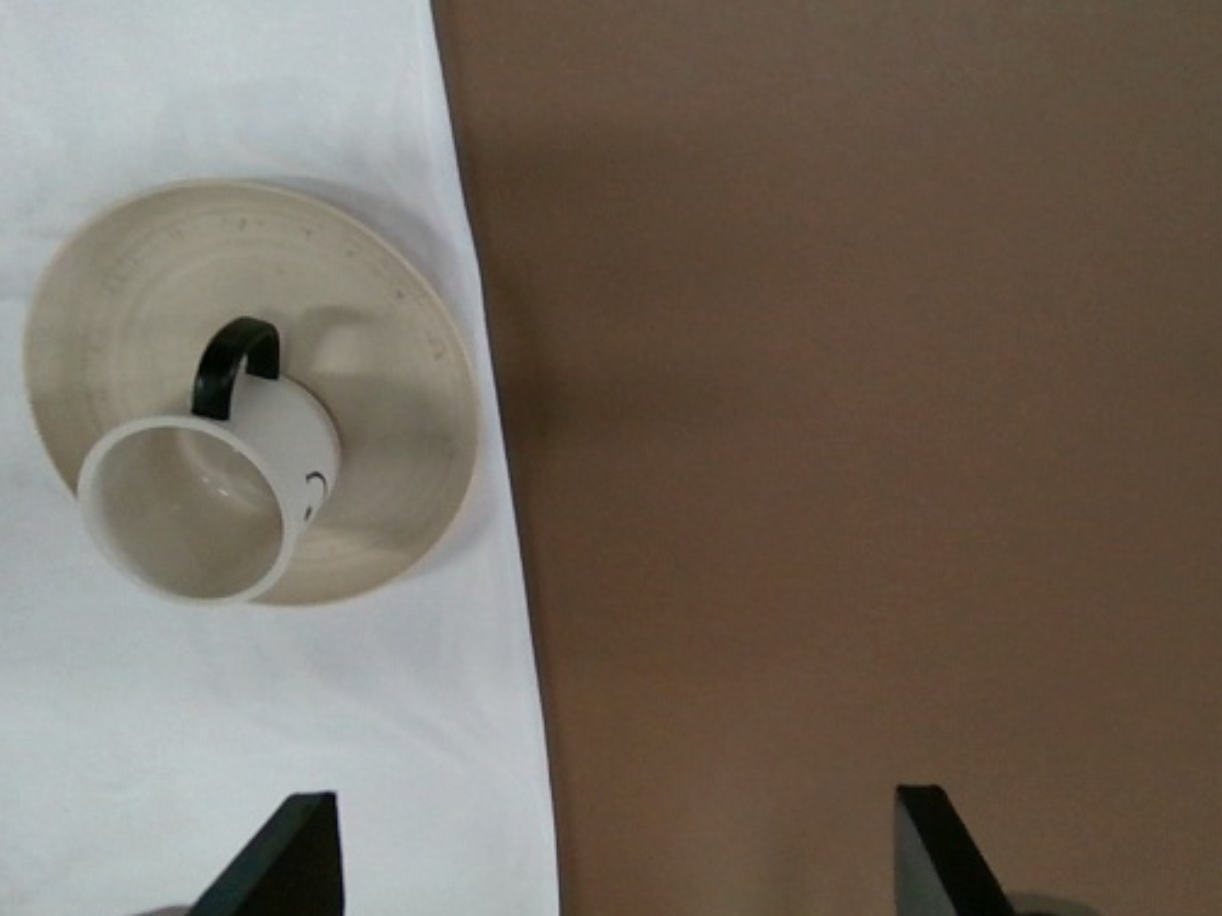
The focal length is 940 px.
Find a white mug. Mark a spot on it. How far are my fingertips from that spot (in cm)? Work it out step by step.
Where the fingertips would meet: pixel (619, 805), depth ≈ 16.4 cm
White mug: pixel (197, 501), depth ≈ 50.4 cm
Forward = object depth - fingertip depth = 50.4 - 16.4 = 34.0 cm
Right of the fingertips ≈ -25.0 cm
Down from the fingertips ≈ -3.9 cm
Straight-line distance = sqrt(forward^2 + right^2 + down^2) = sqrt(34.0^2 + (-25.0)^2 + (-3.9)^2) = 42.4 cm
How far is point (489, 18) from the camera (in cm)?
42.8
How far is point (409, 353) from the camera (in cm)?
47.8
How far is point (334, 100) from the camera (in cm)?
43.8
